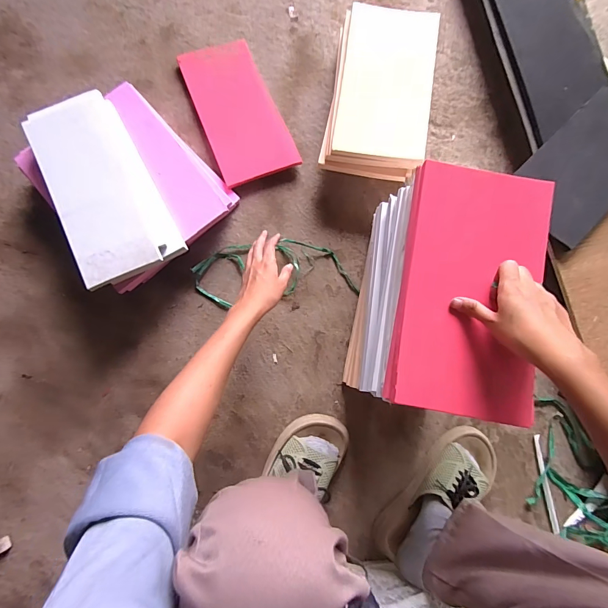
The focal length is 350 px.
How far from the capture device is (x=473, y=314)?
15.14 inches

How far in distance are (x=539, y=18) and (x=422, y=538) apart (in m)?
0.91

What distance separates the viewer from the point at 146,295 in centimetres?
62.0

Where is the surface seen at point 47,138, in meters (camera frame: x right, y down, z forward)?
(-0.396, -0.256, 0.548)

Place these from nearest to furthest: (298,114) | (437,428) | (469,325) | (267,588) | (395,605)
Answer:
(267,588)
(469,325)
(395,605)
(437,428)
(298,114)

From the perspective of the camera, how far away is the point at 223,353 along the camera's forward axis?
400 mm

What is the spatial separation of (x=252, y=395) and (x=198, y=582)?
0.42m

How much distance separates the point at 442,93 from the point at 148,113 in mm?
555

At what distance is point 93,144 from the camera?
1.847 ft

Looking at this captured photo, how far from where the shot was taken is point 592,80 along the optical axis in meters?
0.62

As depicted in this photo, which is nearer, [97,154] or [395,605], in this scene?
[395,605]

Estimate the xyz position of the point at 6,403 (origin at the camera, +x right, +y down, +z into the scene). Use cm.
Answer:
(-50.5, 16.9, 60.0)

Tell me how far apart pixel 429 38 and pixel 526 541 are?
0.77m

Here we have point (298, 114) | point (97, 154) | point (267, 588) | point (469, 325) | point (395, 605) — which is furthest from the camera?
point (298, 114)

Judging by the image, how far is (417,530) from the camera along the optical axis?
0.53m

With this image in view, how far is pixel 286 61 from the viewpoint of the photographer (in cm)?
70.5

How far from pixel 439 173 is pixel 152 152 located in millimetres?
458

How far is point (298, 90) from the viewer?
27.41 inches

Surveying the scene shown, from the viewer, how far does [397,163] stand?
0.59 meters

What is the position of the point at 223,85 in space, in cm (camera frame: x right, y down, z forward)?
(-15.7, -42.4, 68.8)

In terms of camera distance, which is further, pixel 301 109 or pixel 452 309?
pixel 301 109

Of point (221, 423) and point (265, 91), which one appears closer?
point (221, 423)

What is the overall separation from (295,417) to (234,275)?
0.898 feet
